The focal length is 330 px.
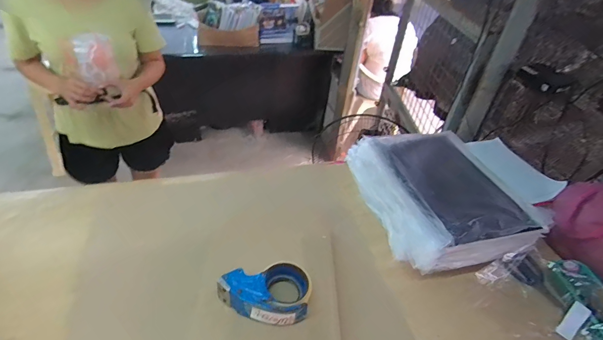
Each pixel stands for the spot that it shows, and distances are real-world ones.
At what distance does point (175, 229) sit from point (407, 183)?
1.901 ft

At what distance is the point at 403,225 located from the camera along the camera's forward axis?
772mm

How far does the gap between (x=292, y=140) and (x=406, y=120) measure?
1.088 m

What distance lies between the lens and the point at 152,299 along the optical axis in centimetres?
72.4

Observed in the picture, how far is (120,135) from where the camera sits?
1.222 m

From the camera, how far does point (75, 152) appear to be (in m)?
1.217

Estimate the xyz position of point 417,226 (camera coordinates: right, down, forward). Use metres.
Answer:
(0.256, 0.124, 0.725)

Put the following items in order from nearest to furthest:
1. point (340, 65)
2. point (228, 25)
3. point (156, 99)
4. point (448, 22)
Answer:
point (156, 99) → point (448, 22) → point (228, 25) → point (340, 65)

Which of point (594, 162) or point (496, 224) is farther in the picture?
point (594, 162)

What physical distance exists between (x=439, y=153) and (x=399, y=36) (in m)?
1.696

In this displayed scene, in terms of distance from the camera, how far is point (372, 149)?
91.4 cm

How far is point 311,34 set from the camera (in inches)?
94.08

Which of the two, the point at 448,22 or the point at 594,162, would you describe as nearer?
the point at 594,162

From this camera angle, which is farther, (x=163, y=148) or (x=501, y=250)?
(x=163, y=148)

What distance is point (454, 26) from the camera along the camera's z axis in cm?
143.7

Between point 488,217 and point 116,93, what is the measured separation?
1105 millimetres

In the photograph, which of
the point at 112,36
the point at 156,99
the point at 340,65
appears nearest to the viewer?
the point at 112,36

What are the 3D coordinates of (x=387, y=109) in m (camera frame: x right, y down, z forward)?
(0.630, -0.441, 2.399)

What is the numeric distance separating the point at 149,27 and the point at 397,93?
1.519 m

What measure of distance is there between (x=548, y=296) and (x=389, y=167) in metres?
0.479

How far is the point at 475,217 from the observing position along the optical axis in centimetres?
76.9

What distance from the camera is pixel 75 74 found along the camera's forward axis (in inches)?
40.24

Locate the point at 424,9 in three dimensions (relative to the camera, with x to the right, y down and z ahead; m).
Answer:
(0.668, -0.872, 1.776)
